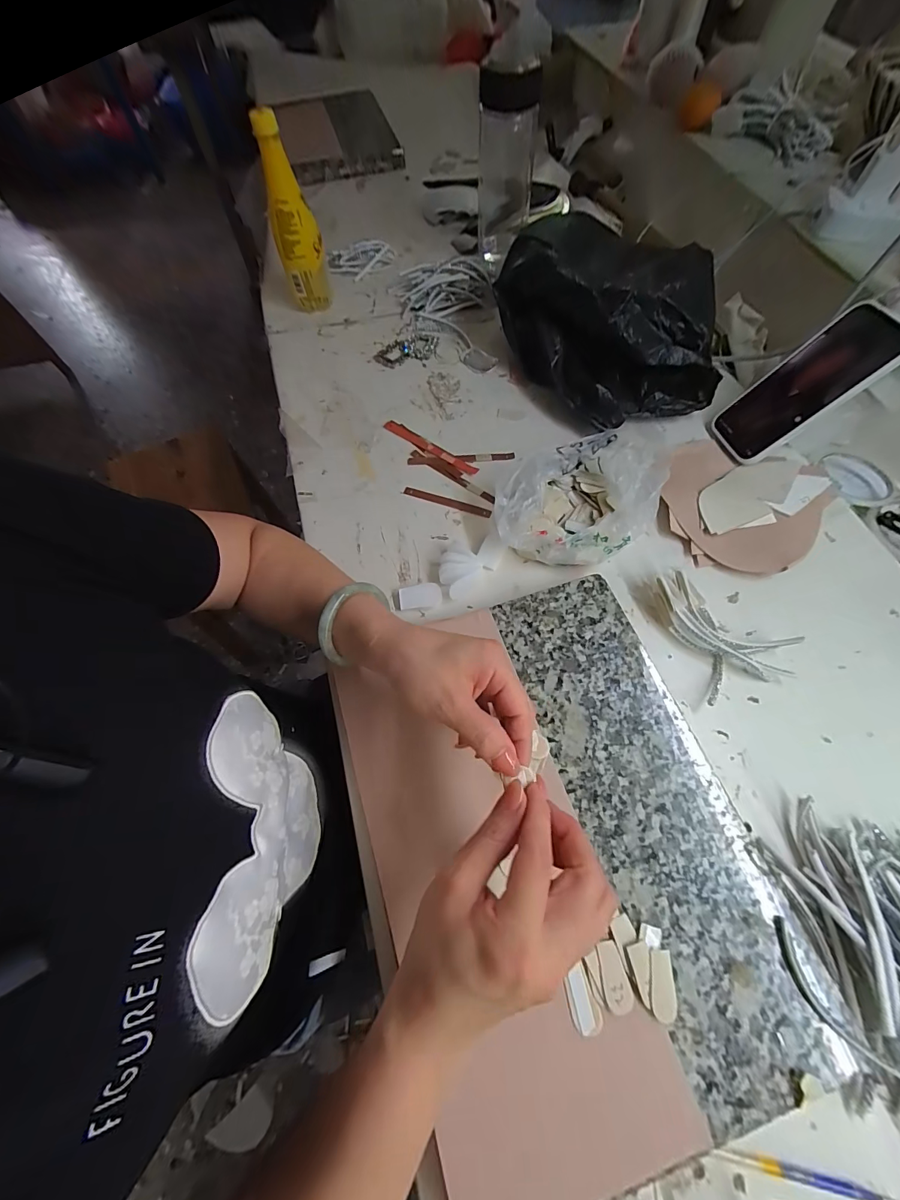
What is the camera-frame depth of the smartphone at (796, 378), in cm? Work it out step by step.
Edges: (720, 447), (899, 318)
Real size across the view ≈ 24.6 cm
Size in the image = sqrt((899 - 720)^2 + (447 - 318)^2) = 221 px
Focal length ≈ 410 px
Depth = focal length * real size / size in the image = 410 * 24.6 / 221 = 45.6 cm
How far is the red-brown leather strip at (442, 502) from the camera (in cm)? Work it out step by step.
Edges: (403, 491), (491, 514)
Real size across the view ≈ 10.8 cm
Size in the image = sqrt((491 - 403)^2 + (514 - 491)^2) = 91 px
Depth = focal length * real size / size in the image = 410 * 10.8 / 91 = 48.7 cm
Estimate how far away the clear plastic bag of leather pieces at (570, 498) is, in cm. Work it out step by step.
Edges: (495, 525), (669, 464)
Real size across the view ≈ 19.9 cm
Size in the image = sqrt((669 - 495)^2 + (525 - 464)^2) = 184 px
Depth = focal length * real size / size in the image = 410 * 19.9 / 184 = 44.3 cm
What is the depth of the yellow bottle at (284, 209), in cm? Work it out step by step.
Edges: (253, 108), (321, 310)
Real size across the view ≈ 29.4 cm
Size in the image = sqrt((321 - 253)^2 + (310 - 108)^2) = 213 px
Depth = focal length * real size / size in the image = 410 * 29.4 / 213 = 56.6 cm
